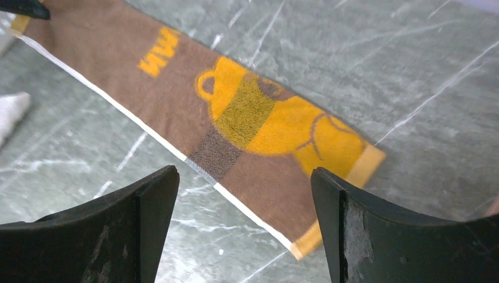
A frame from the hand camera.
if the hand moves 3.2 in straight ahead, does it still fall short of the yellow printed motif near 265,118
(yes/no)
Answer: Yes.
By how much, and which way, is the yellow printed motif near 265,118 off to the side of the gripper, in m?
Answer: Right by 0.017 m.
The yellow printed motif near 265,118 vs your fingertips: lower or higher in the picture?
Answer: Higher.
